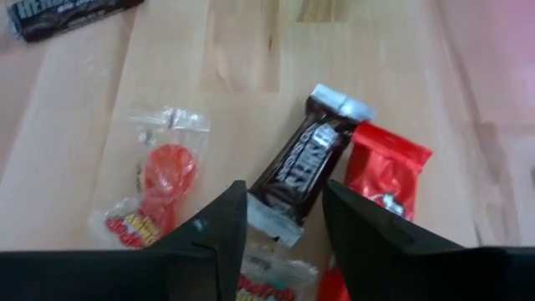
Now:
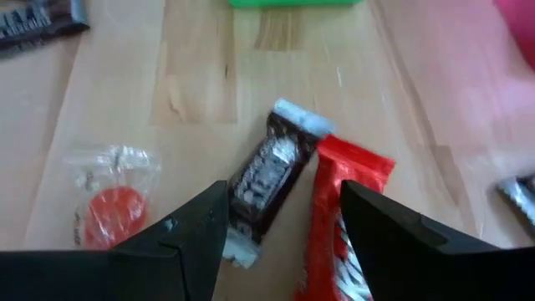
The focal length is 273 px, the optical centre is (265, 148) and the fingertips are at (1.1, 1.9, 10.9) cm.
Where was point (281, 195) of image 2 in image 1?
[322, 178]
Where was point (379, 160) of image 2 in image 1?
[415, 149]
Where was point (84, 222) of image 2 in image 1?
[145, 173]
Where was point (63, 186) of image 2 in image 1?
[127, 140]
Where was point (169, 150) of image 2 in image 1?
[217, 115]
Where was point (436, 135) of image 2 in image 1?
[482, 114]
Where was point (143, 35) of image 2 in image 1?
[191, 6]
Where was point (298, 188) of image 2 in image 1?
[337, 172]
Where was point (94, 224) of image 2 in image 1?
[153, 174]
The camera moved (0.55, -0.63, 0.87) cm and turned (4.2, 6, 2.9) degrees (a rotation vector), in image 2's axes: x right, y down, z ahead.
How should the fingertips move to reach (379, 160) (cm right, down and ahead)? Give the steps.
Match in image 1: (415, 149)
Lens distortion: small
Corrected for the turn = (415, 149) rotated by (-4.2, -6, -2.9) degrees = (380, 162)
Shift in y = 162 - 160 = 2 px, too small to triangulate
Estimated depth ≈ 11.3 cm
Right of the camera = (x - centre x) × depth / focal length = (379 - 265) × 11.3 / 273 = 4.7 cm
Down from the camera = (y - centre y) × depth / focal length = (160 - 148) × 11.3 / 273 = 0.5 cm
From the fingertips = (right, down, depth) - fingertips = (4.7, 0.5, 11.3) - (1.1, 1.9, 10.9) = (3.6, -1.4, 0.4) cm
Would the fingertips close on that exact spot? maybe
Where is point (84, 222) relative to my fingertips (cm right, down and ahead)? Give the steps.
Match in image 1: (145, 173)
Lens distortion: small
Corrected for the turn = (145, 173) rotated by (-4.2, -6, -2.9) degrees = (110, 203)
Shift in x = 110 - 84 = 26 px
Pixels from centre = 110 - 265 = -155 px
Depth = (focal length × move right - pixels from centre × move ahead) / shift = (273 × 0.55 - (-155) × 0.87) / 26 = (150.15 - (-134.85)) / 26 = 285 / 26 = 11.0 cm
Right of the camera = (x - centre x) × depth / focal length = (84 - 265) × 11.0 / 273 = -7.3 cm
Down from the camera = (y - centre y) × depth / focal length = (222 - 148) × 11.0 / 273 = 3.0 cm
From the fingertips = (right, down, depth) - fingertips = (-7.3, 3.0, 11.0) - (1.1, 1.9, 10.9) = (-8.4, 1.1, 0.1) cm
Would the fingertips close on that exact spot? no
